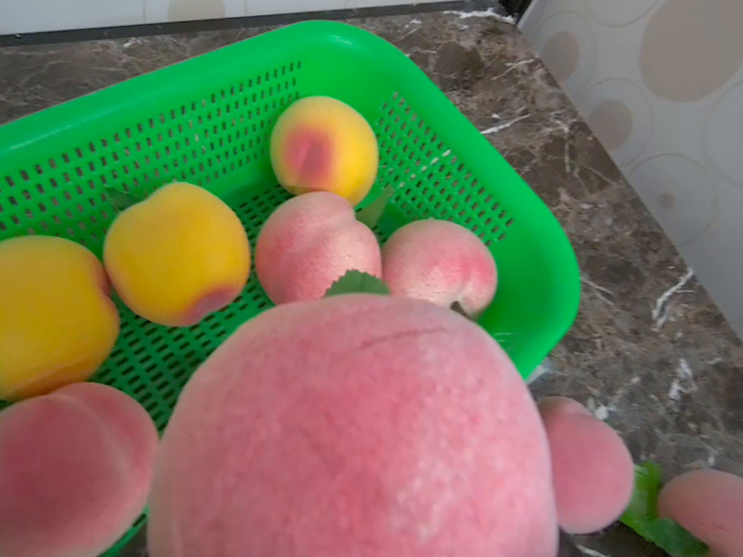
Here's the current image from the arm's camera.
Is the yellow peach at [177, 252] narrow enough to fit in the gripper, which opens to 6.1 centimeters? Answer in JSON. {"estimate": false}
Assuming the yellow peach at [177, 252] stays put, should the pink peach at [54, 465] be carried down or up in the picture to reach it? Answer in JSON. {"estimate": "up"}
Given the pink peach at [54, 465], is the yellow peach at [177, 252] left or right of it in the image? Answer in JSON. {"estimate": "right"}
